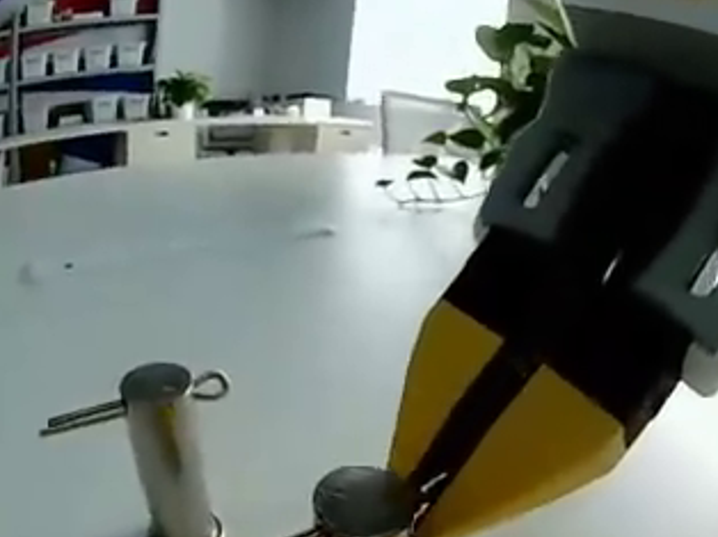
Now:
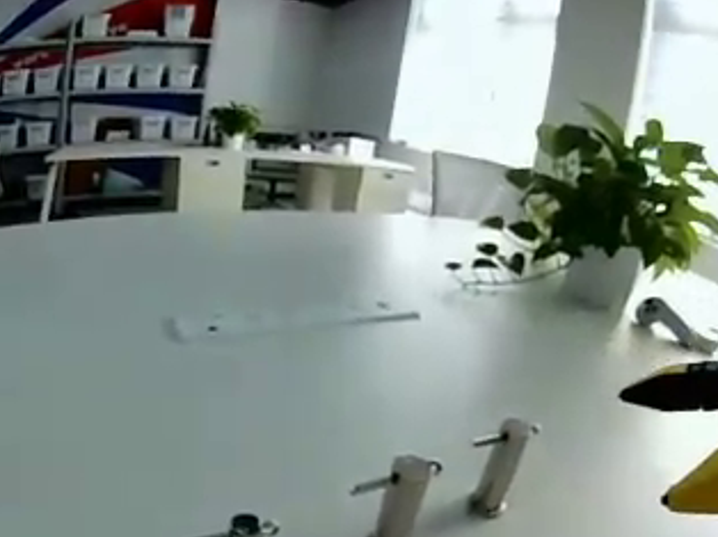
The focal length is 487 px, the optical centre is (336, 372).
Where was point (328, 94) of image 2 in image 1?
[281, 59]
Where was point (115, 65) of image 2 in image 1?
[62, 50]
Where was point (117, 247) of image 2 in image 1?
[16, 209]
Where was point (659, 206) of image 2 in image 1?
hidden
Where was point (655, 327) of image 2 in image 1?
hidden
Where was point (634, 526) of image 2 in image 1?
[632, 479]
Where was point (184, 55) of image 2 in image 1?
[131, 33]
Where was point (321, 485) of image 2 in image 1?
[126, 438]
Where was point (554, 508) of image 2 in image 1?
hidden
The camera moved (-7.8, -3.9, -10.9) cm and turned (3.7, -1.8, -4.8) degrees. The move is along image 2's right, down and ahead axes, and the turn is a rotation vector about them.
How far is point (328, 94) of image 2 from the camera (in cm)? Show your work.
Same point in image 1: (281, 59)
Lens distortion: too large to triangulate
Estimated depth ≈ 491.2 cm
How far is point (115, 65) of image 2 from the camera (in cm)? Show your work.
Same point in image 1: (62, 50)
Lens distortion: too large to triangulate
Estimated depth ≈ 374.5 cm
